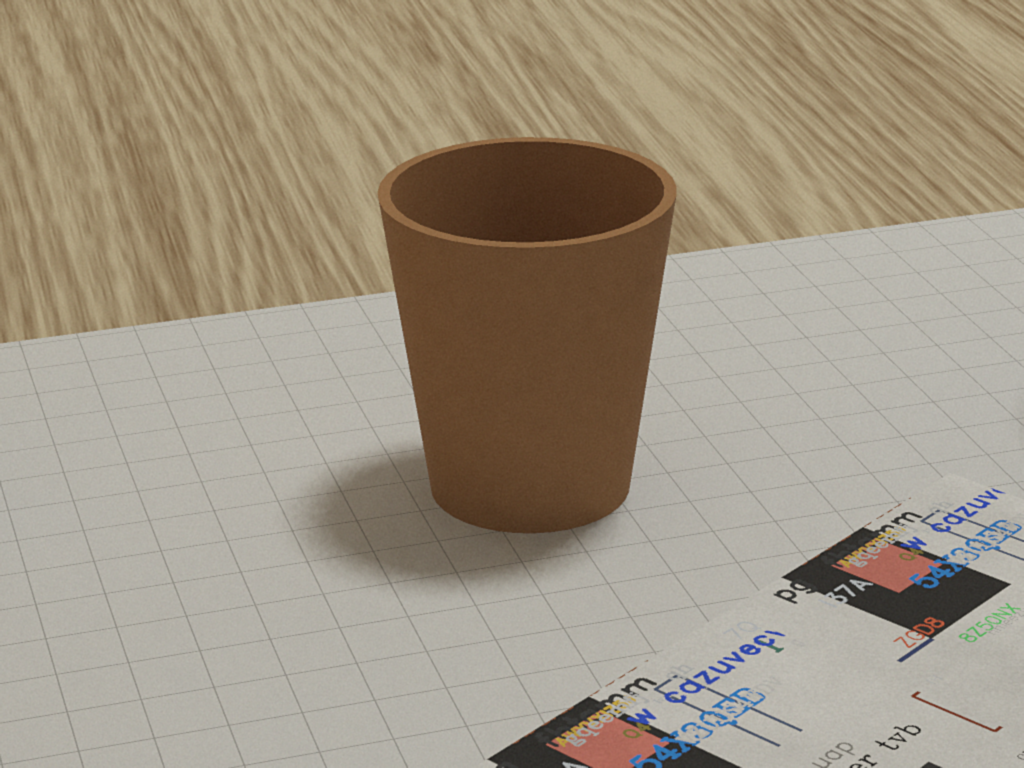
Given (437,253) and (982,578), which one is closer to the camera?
(982,578)

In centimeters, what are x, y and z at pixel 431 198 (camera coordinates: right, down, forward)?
(-2.0, -4.7, 68.2)

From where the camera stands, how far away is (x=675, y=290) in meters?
0.804

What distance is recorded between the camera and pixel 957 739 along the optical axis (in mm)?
480

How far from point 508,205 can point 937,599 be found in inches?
8.16

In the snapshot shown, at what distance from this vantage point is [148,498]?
27.16 inches

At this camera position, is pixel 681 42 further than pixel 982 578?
Yes

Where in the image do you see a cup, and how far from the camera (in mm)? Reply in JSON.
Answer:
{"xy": [528, 321], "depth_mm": 637}

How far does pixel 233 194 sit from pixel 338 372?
0.469 feet

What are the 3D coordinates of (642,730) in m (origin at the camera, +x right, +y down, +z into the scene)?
(0.023, 0.062, 0.484)

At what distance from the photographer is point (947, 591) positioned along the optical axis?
1.729 feet

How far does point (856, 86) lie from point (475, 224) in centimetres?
31.1

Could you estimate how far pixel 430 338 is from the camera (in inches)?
25.65

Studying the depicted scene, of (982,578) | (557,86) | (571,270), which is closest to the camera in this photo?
(982,578)

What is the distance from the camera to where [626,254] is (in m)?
0.637

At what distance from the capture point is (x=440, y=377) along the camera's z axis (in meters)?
0.656

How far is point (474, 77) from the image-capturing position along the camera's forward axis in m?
0.980

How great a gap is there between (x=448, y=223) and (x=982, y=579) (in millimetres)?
206
